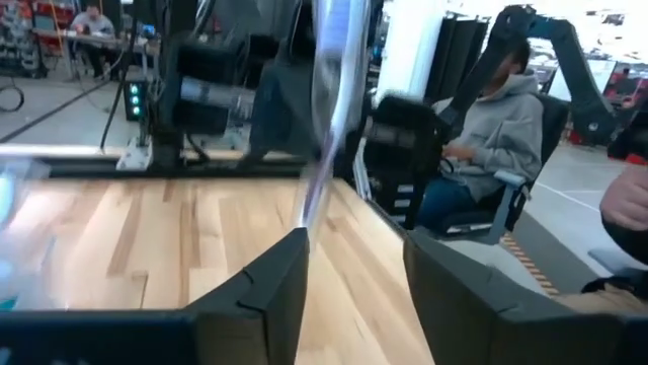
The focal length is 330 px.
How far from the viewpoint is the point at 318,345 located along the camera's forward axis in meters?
0.33

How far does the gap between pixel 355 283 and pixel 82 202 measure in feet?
1.44

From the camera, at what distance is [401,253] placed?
1.675ft

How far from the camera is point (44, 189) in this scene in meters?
0.53

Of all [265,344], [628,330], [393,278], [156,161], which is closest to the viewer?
[628,330]

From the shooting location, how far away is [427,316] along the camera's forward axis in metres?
0.09

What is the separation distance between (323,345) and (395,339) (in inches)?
3.15

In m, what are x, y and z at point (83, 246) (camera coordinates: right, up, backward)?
(-0.307, -0.077, -0.409)

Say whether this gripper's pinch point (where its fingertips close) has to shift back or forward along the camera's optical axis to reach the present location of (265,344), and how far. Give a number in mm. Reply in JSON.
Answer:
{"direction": "back", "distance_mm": 50}

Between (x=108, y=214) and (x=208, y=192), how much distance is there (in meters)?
0.16

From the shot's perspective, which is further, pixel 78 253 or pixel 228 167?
pixel 228 167

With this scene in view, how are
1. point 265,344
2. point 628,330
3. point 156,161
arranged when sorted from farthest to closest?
point 156,161 > point 265,344 > point 628,330

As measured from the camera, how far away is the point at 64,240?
1.358ft

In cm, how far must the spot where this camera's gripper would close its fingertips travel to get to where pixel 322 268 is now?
34.9

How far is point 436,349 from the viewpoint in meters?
0.08

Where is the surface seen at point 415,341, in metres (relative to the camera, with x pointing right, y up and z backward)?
(0.096, -0.167, -0.352)

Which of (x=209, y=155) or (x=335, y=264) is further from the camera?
(x=209, y=155)

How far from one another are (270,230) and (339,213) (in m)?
0.15

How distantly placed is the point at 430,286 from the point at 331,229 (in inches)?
18.33

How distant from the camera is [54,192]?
1.710ft

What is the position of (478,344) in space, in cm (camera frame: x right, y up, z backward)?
(3.0, -3.1, -6.4)

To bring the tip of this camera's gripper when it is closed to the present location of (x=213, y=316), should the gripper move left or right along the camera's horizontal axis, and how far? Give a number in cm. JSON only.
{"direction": "left", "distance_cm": 2.4}

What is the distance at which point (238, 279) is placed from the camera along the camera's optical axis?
7.1 centimetres

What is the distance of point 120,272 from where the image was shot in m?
0.38

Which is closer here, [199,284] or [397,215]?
[199,284]

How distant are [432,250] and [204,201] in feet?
1.76

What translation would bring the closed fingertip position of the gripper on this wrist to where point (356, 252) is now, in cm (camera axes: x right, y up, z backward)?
(3.5, -8.2, -38.5)
